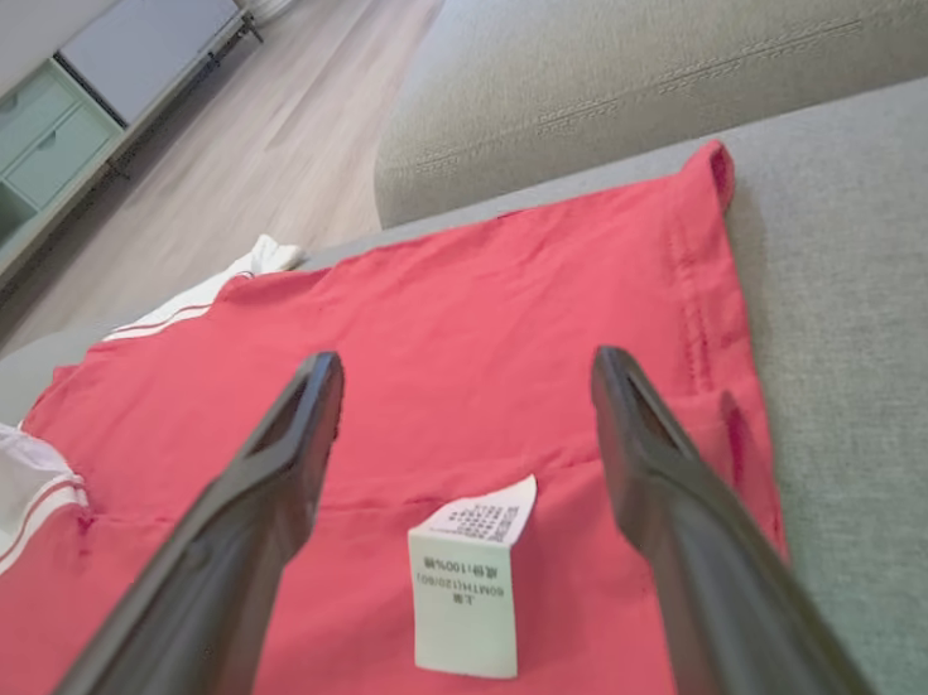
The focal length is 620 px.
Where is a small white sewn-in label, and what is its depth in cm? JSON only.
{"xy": [460, 545], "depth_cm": 14.4}
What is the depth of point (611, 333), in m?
0.199
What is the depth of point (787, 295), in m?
0.184
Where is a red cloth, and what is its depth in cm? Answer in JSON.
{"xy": [465, 318], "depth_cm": 24.8}
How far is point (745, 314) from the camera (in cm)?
17.6
